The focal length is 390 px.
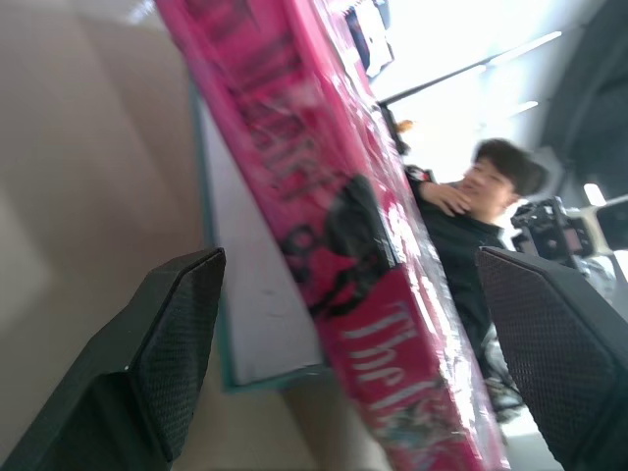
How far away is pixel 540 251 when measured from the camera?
314 millimetres

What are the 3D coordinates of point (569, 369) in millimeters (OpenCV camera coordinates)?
(44, 23, 67)

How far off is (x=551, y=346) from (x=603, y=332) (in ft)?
0.04

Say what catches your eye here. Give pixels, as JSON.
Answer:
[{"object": "person", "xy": [471, 215]}]

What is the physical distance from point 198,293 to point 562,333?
0.07 metres

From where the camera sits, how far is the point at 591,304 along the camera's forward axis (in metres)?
0.07

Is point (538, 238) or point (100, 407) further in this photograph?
point (538, 238)

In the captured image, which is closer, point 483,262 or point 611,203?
point 483,262

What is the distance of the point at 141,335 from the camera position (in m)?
0.06

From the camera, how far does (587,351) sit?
0.205 ft

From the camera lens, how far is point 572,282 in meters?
0.07

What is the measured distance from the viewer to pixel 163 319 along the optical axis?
6.6 centimetres

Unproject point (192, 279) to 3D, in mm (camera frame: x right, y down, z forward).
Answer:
(-25, 9, 79)

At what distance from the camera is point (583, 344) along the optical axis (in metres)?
0.06

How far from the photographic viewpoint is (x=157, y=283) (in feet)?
0.24

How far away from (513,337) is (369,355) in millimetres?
33

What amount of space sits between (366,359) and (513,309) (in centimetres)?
3.5

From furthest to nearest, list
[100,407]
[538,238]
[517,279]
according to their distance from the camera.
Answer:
[538,238], [517,279], [100,407]
